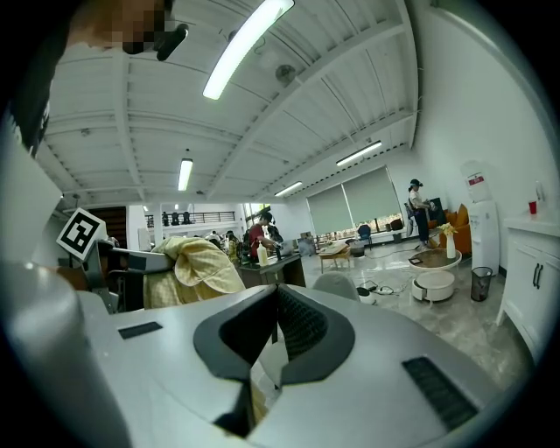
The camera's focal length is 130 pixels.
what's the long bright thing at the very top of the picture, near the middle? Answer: it's a ceiling light.
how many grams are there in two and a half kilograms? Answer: there are 2,500 grams in two and a half kilograms.
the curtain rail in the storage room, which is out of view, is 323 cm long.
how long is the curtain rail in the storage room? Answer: 323 cm
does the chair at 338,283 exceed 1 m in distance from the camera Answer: no
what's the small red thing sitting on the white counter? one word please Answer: cup
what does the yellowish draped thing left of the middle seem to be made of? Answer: some kind of fabric
